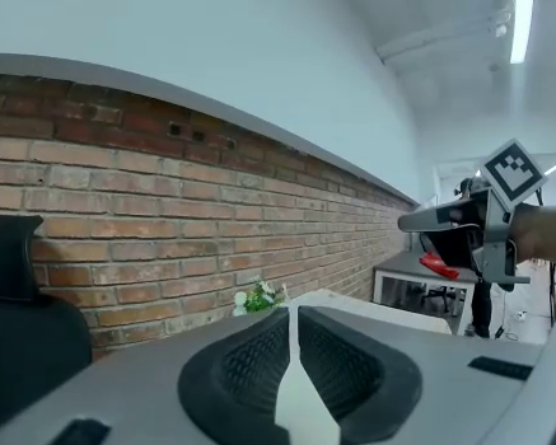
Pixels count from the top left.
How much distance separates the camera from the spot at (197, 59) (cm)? approximately 39.0 cm
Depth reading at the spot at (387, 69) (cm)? approximately 156.2 cm
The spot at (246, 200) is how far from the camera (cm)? approximately 68.4 cm
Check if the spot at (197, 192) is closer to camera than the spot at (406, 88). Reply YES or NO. YES
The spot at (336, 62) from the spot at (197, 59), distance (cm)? approximately 82.7 cm
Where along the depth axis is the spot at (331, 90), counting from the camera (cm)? approximately 79.7 cm
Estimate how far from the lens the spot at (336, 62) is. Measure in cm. approximately 83.6 cm
